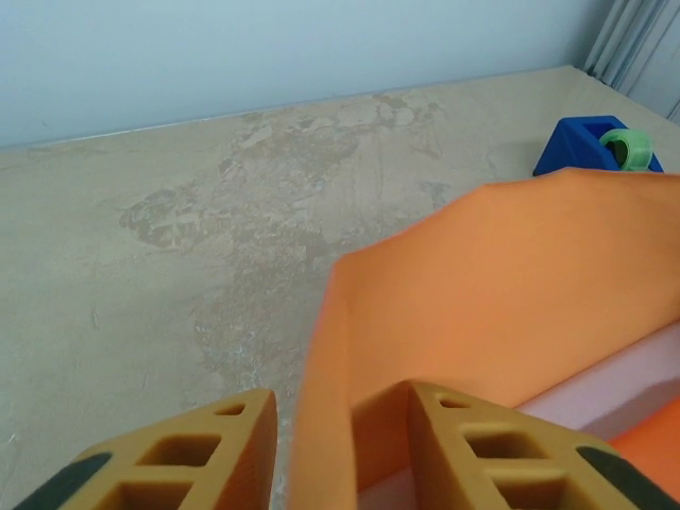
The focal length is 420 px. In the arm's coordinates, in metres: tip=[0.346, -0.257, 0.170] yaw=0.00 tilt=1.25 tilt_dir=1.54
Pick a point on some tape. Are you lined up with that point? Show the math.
Tape: at (629, 146)
Where the gripper would land, going straight down: (344, 409)
Error right in the picture ~ 0.244 m
Error up in the picture ~ 0.268 m
Picture right, in the arm's axes = (cos(yaw), sin(yaw)) = (cos(0.00), sin(0.00)) = (1.000, 0.000)
Picture up, in the arm's axes = (-sin(yaw), cos(yaw)) = (0.000, 1.000)
Move = error right * picture right + error up * picture up = 0.244 * (1.000, 0.000) + 0.268 * (0.000, 1.000) = (0.244, 0.268) m
Target = tip + move = (0.346, -0.257) + (0.244, 0.268) = (0.590, 0.011) m
Distance to move = sqrt(0.244**2 + 0.268**2) = 0.362 m
Lined up (within 0.02 m)? 0.362 >= 0.02, so no
